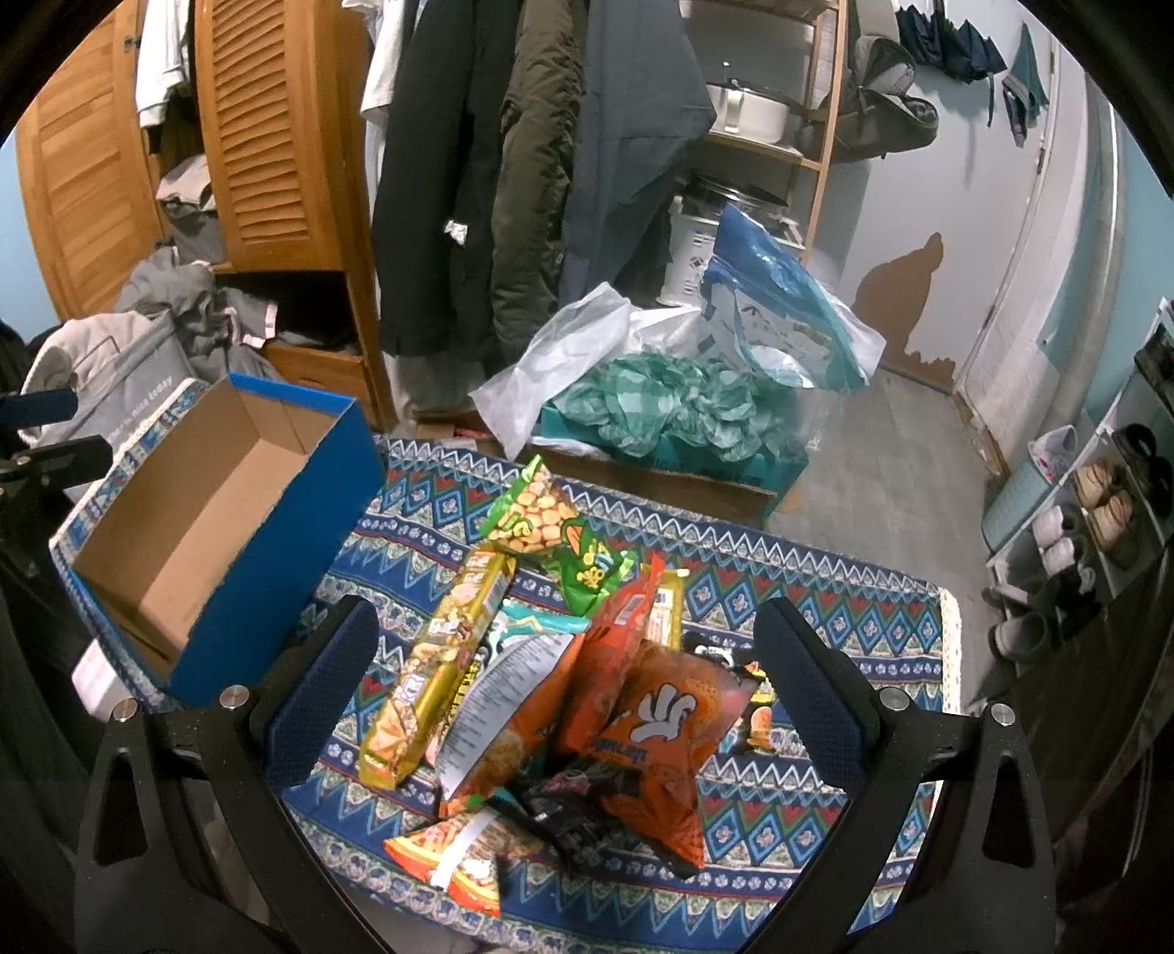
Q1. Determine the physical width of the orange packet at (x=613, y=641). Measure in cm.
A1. 3.4 cm

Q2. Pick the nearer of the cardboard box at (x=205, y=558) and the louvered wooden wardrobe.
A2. Should be the cardboard box.

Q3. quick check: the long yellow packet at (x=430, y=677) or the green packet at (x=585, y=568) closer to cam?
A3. The long yellow packet is closer to the camera.

